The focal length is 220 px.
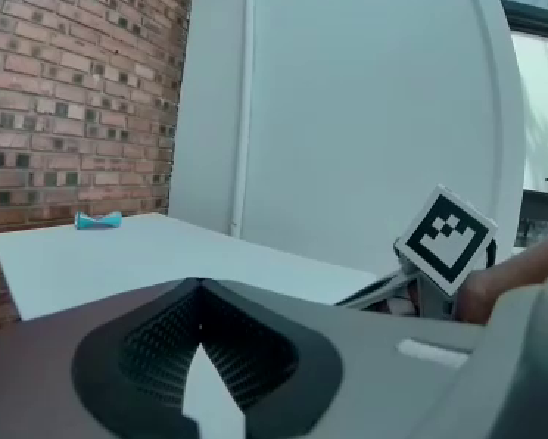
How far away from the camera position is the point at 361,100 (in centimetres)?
70.2

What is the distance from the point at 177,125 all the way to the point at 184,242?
0.674m

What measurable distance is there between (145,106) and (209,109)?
0.297m

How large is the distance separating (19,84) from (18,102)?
5.7 cm

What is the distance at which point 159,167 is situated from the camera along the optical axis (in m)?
0.930

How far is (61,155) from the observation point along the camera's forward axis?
0.481 meters

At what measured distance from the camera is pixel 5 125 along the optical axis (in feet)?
0.924

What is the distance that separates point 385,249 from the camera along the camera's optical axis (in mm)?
776

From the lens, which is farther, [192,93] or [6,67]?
[192,93]

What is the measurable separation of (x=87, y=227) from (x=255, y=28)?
101.1 cm

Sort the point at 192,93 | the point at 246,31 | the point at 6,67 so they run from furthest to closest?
the point at 192,93 → the point at 246,31 → the point at 6,67

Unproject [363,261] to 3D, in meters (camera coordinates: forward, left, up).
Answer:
(0.808, -0.308, -0.148)

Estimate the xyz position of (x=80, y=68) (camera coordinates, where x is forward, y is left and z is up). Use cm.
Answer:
(43.5, 62.4, 49.8)

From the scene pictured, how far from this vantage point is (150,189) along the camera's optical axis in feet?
2.998

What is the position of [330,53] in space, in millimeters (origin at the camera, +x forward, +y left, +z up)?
(691, -245, 572)

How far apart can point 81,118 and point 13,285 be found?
2.000 feet

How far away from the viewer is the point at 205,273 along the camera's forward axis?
468 mm

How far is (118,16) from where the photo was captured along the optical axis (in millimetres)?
478

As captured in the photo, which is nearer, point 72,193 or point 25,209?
point 25,209

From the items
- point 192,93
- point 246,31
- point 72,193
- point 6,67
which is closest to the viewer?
point 6,67

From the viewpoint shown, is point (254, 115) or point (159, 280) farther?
point (254, 115)

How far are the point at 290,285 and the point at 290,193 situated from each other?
0.419 metres

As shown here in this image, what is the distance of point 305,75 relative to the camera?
0.736 m
